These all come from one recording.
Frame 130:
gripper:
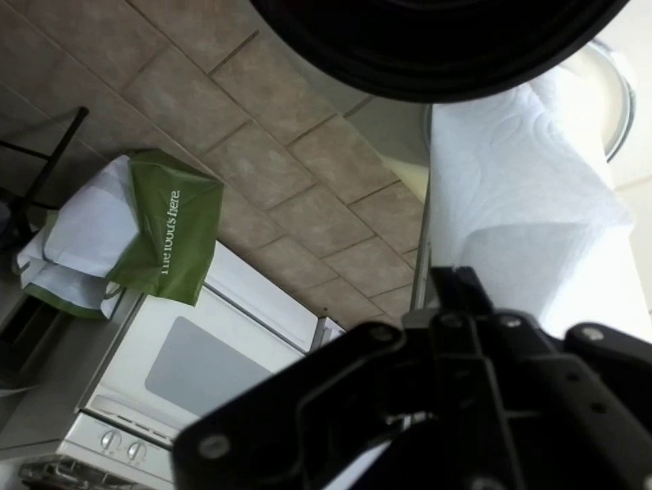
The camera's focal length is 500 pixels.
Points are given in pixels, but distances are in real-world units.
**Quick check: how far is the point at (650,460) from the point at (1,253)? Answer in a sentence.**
The distance of the point at (650,460) from the point at (1,253) is about 5.6 feet.

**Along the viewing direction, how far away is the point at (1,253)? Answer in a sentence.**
From the viewpoint of this photo, the point at (1,253) is 4.9 feet away.

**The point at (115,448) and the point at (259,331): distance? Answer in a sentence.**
A straight line from the point at (115,448) to the point at (259,331) would be 2.3 feet long.

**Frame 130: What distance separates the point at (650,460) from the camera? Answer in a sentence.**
Seen from the camera, the point at (650,460) lies at a depth of 0.2 feet.

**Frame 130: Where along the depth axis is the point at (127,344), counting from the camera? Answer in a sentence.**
Relative to the camera, the point at (127,344) sits at a depth of 5.4 feet.

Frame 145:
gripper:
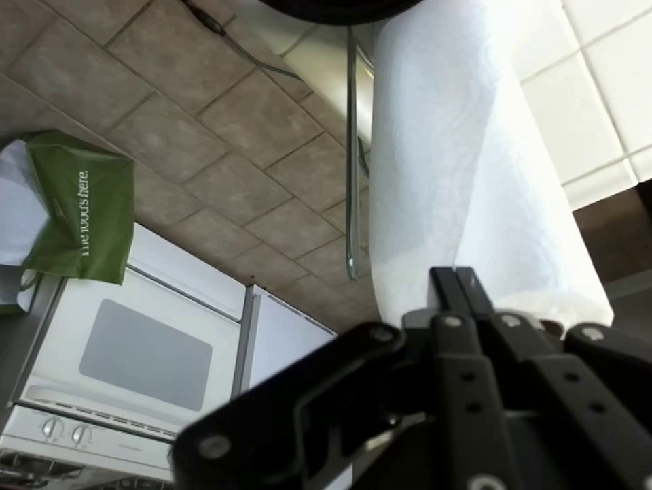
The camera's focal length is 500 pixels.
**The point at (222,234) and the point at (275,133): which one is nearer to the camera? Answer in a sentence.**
Between the point at (222,234) and the point at (275,133), the one more in the foreground is the point at (275,133).

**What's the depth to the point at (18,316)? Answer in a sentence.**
Relative to the camera, the point at (18,316) sits at a depth of 5.9 feet.

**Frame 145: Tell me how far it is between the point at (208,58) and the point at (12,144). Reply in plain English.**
Straight-line distance, the point at (208,58) to the point at (12,144): 2.4 feet.

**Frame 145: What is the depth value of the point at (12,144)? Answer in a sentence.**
The estimated depth of the point at (12,144) from the camera is 5.6 feet.

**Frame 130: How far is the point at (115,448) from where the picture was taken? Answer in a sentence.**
From where the picture was taken, the point at (115,448) is about 5.0 feet away.

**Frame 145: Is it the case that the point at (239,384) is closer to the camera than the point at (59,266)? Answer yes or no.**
No

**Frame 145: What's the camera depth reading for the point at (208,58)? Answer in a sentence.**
In camera coordinates, the point at (208,58) has a depth of 4.9 feet.

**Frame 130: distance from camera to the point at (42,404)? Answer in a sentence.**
The camera's distance to the point at (42,404) comes out to 5.8 feet.

